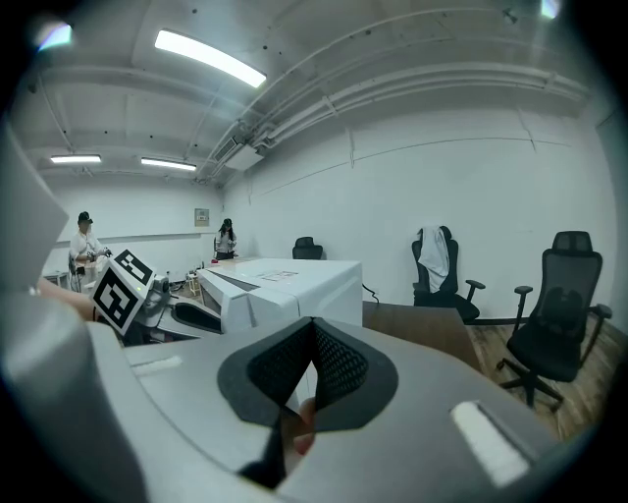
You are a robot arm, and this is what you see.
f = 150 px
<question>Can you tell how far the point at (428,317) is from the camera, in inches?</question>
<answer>17.8 inches</answer>
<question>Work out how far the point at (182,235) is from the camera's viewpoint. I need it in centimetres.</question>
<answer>334.5 centimetres</answer>
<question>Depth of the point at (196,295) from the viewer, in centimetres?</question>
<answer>264.3 centimetres</answer>
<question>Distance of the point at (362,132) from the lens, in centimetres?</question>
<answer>175.7 centimetres</answer>
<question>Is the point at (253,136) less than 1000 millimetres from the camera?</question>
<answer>nope</answer>
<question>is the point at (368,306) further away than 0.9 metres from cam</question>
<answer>nope</answer>
